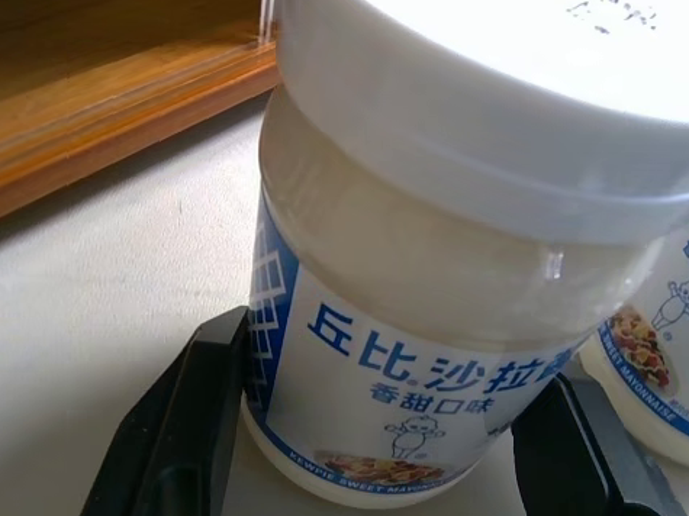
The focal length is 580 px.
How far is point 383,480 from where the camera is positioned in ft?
0.30

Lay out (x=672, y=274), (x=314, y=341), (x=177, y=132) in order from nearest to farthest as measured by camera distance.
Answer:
(x=314, y=341) → (x=672, y=274) → (x=177, y=132)

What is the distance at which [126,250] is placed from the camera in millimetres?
144

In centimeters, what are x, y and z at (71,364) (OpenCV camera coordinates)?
(-5.8, 2.3, 11.9)

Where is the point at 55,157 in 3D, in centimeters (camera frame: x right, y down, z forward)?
(-6.9, -2.4, 13.9)

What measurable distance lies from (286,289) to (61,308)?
8.1 cm

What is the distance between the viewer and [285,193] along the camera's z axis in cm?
6.8

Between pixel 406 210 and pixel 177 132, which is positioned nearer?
pixel 406 210

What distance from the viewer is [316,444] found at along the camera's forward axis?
87 millimetres

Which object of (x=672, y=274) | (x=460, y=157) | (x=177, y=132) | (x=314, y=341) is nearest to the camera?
(x=460, y=157)

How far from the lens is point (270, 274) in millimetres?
75

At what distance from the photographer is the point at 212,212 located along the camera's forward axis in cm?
15.9

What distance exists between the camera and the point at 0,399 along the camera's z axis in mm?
111

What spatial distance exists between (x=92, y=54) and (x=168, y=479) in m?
0.14

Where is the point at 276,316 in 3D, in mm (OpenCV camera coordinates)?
(-9, 8, 77)

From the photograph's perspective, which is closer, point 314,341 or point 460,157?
point 460,157

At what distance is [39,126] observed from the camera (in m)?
0.14

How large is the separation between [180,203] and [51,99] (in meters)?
0.04

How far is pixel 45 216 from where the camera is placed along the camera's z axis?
0.15m

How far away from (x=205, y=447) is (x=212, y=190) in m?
0.11

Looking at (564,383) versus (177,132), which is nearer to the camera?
(564,383)

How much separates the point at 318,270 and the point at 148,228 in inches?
3.83

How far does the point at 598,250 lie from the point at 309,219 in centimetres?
3.1
